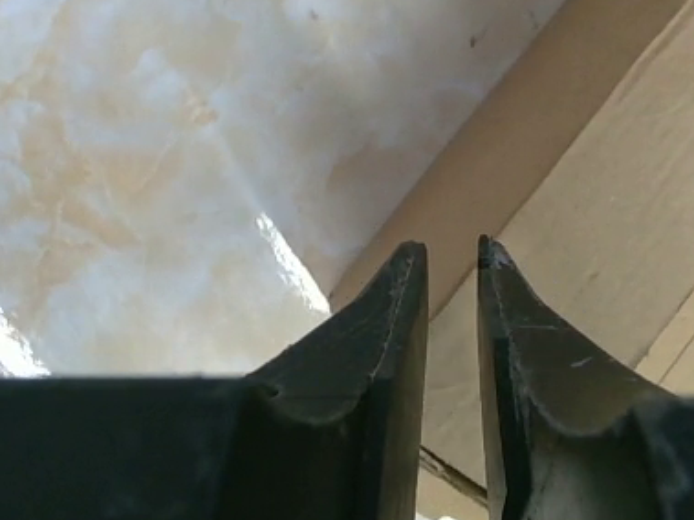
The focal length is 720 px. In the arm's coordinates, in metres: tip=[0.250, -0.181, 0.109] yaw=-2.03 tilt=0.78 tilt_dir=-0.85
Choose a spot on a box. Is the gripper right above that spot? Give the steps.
Box: pixel (652, 129)
Spot straight below the gripper: (351, 183)
Error right in the picture: about 0.052 m
Error up in the picture: about 0.024 m
Picture right, in the arm's axes = (cos(yaw), sin(yaw)) = (cos(-2.03), sin(-2.03)) = (-0.443, -0.896)
Picture up, in the arm's axes = (-sin(yaw), cos(yaw)) = (0.896, -0.443)
Move = error right * picture right + error up * picture up = 0.052 * (-0.443, -0.896) + 0.024 * (0.896, -0.443) = (-0.002, -0.057) m
Target = tip + move = (0.250, -0.181) + (-0.002, -0.057) = (0.248, -0.238) m
Distance to move = sqrt((-0.002)^2 + (-0.057)^2) = 0.057 m
Lined up (within 0.02 m)? 0.057 >= 0.02, so no
